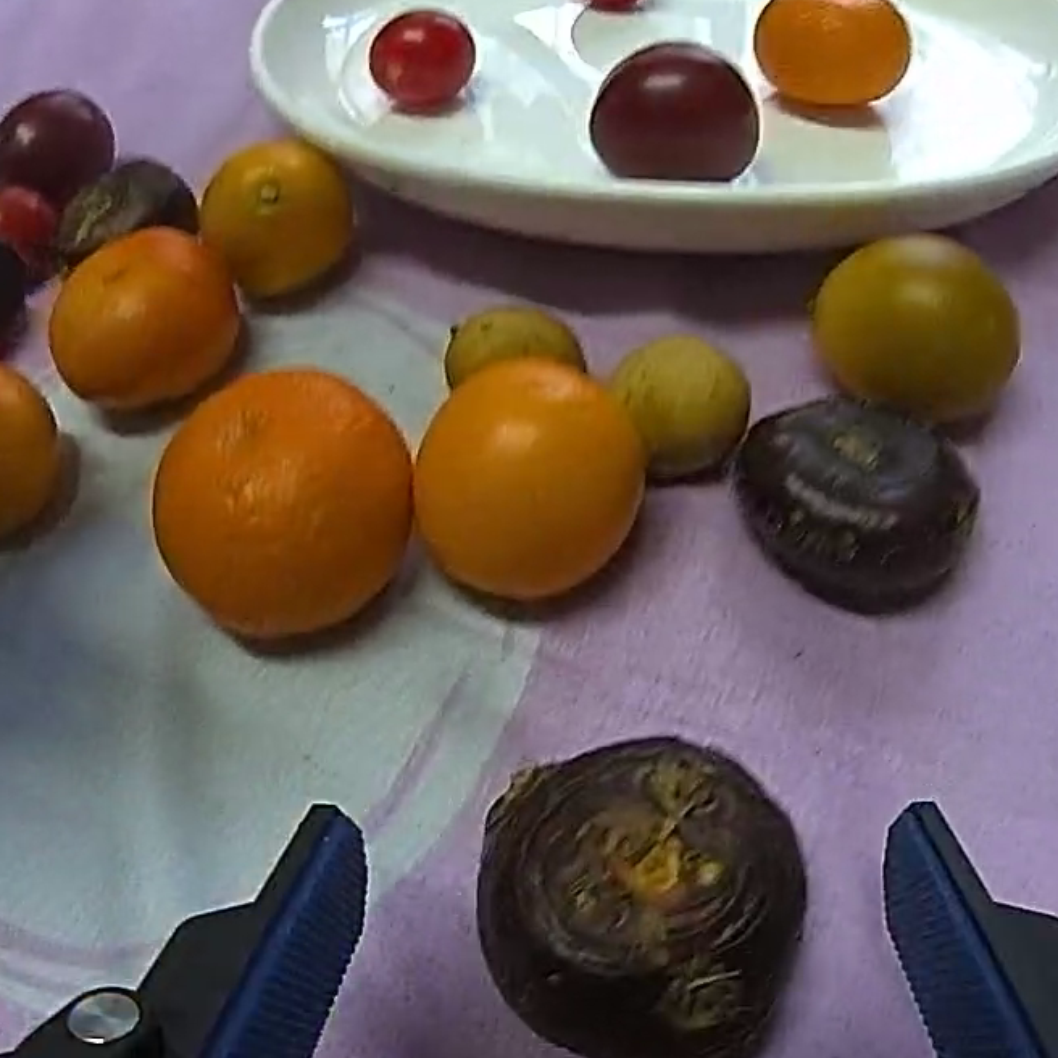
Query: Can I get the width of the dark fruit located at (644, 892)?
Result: 42 mm
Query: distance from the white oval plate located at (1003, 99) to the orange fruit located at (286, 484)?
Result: 241 mm
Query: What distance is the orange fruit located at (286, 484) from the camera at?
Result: 146 mm
